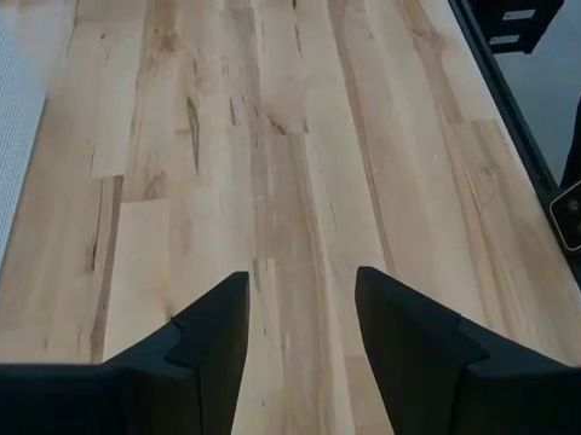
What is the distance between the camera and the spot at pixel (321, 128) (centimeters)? 38.3
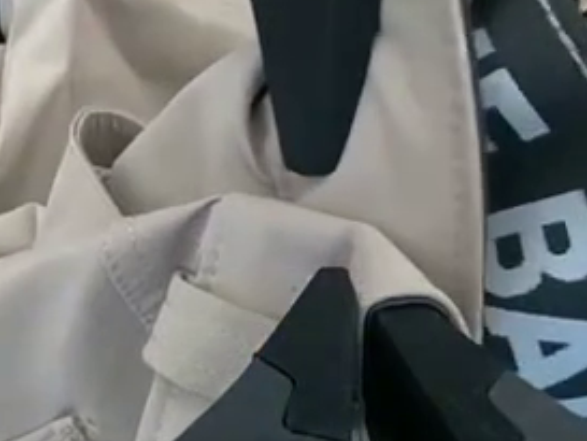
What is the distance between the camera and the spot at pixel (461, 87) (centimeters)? 10.9
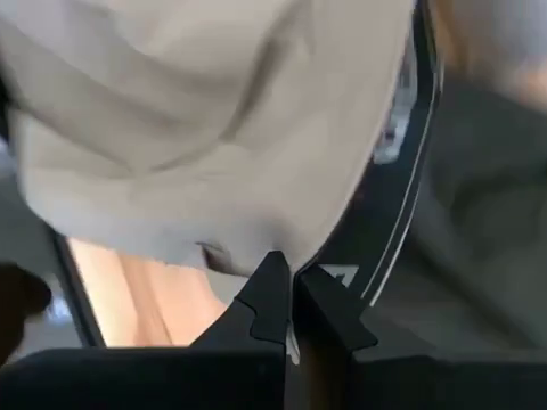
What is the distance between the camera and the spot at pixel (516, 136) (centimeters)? 24.0
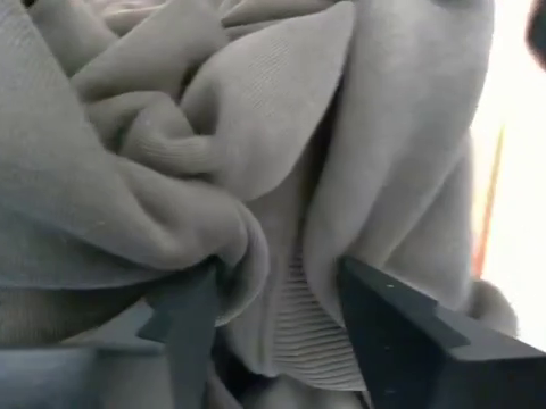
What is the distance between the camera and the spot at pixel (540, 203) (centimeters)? 26.7
